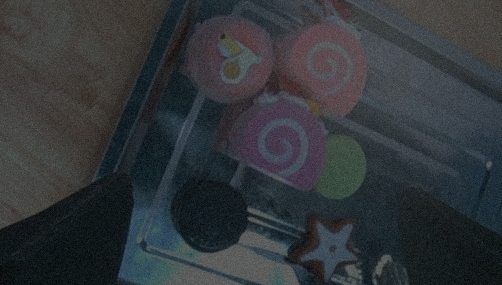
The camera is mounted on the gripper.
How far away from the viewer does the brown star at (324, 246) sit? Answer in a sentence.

I'd estimate 36.1 cm.

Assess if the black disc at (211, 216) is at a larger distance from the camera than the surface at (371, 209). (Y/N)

N

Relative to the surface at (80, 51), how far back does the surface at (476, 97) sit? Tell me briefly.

Just about 8.8 cm.

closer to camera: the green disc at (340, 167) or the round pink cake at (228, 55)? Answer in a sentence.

The round pink cake is closer to the camera.

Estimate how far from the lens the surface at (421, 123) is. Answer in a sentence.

I'd say 39.0 cm.

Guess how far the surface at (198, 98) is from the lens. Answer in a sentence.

The camera is 33.8 cm from the surface at (198, 98).

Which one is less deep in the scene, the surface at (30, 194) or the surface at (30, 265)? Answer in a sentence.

It looks like the surface at (30, 265) is nearer.

